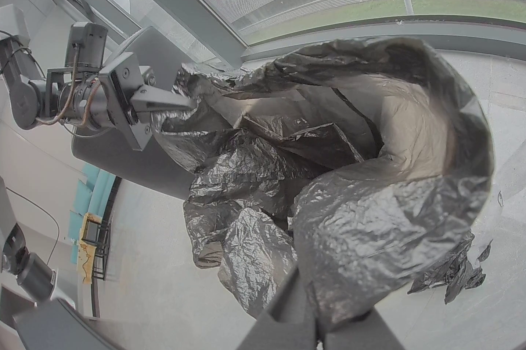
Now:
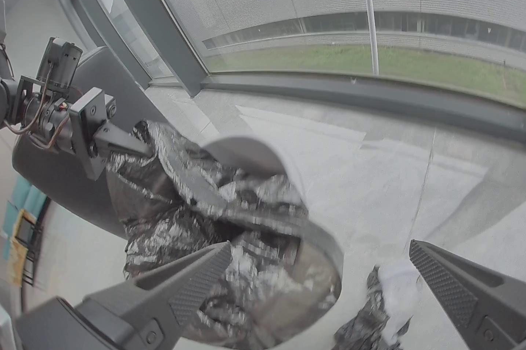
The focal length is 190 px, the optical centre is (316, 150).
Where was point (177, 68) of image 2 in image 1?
[217, 48]
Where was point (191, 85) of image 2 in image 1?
[233, 61]
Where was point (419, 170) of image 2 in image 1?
[481, 99]
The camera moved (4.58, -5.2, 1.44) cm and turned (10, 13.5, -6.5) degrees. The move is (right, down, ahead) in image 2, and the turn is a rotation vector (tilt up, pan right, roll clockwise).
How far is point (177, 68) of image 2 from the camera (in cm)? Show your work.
Match in image 1: (217, 48)
Lens distortion: too large to triangulate
Estimated depth ~ 84.7 cm
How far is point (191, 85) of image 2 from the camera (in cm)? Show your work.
Match in image 1: (233, 61)
Lens distortion: too large to triangulate
Estimated depth ~ 93.3 cm
